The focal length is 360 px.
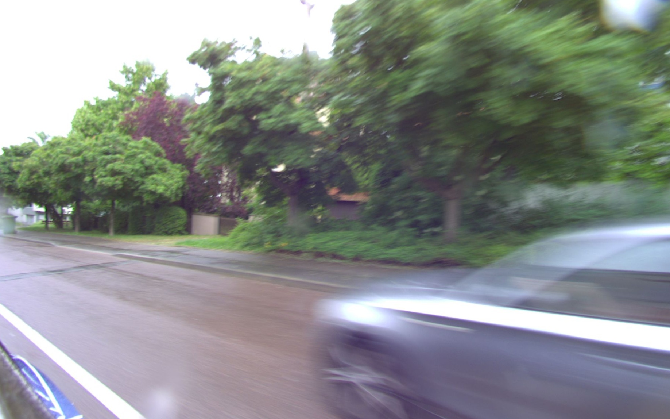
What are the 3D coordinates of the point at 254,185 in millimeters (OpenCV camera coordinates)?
(-2731, -801, 12233)

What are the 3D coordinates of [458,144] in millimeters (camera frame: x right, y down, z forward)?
(2552, -1310, 7503)

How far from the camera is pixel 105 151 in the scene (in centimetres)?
1764

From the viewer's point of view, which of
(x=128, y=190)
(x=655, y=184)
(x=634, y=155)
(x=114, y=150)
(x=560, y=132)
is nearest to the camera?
(x=560, y=132)

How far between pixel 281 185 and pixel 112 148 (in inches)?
482

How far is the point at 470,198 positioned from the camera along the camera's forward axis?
33.8 feet

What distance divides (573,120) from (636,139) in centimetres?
299

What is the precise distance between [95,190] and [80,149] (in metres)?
3.09

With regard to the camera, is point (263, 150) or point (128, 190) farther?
point (128, 190)

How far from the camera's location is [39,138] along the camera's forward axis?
2836cm

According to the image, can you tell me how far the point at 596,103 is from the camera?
6007 mm

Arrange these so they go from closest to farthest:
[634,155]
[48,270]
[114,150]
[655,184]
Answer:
[655,184] < [634,155] < [48,270] < [114,150]

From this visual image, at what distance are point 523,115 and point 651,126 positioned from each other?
14.3 feet

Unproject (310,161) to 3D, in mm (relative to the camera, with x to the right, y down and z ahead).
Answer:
(-748, -1459, 11282)

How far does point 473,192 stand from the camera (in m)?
10.4

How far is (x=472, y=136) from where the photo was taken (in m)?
7.19

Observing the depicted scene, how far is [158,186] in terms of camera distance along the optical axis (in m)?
18.1

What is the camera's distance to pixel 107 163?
17070mm

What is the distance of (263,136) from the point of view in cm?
927

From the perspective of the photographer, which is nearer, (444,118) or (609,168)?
(444,118)

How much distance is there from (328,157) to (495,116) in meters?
6.12

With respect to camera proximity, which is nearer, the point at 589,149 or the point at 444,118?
the point at 444,118

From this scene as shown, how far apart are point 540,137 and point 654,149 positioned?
3989 millimetres
